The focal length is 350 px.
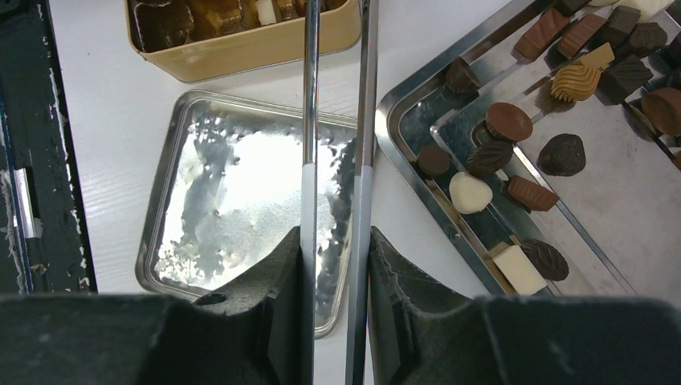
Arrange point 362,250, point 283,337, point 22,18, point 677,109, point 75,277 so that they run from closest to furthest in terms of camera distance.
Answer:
point 283,337 < point 362,250 < point 677,109 < point 75,277 < point 22,18

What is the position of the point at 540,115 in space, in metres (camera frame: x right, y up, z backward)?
(0.161, 0.063, -0.275)

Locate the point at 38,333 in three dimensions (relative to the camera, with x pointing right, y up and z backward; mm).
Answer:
(-28, -13, -32)

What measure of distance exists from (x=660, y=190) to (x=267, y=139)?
0.312 meters

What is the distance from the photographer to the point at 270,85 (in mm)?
309

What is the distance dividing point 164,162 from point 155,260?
0.089 meters

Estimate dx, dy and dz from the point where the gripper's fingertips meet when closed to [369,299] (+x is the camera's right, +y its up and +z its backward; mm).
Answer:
(11, -17, 40)

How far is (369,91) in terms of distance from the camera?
0.397 feet

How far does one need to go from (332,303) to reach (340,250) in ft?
0.146

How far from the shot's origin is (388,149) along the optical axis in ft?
0.924

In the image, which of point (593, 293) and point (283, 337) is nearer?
point (283, 337)

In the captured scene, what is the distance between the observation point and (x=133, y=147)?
32.5 cm

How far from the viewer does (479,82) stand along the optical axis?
283 millimetres

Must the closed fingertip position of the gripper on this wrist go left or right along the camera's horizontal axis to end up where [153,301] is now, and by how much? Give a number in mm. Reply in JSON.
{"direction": "left", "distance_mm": 17}

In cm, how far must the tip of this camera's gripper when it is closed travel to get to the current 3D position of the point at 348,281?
15.2

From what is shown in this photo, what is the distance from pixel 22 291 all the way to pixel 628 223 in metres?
0.529

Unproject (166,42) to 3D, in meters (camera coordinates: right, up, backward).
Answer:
(-0.143, 0.126, -0.286)

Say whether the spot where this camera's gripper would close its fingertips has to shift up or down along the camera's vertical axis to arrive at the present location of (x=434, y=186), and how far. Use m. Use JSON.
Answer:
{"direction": "up", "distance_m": 0.023}

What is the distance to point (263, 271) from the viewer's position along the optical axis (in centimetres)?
9.4

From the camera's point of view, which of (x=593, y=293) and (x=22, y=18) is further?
(x=22, y=18)

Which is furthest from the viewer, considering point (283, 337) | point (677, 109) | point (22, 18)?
point (22, 18)

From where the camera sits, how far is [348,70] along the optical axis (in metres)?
0.300

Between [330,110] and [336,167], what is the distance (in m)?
0.050

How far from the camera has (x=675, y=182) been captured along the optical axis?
0.260 m

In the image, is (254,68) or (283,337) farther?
(254,68)

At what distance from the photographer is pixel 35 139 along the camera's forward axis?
33.9 centimetres

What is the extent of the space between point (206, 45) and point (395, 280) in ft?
0.811
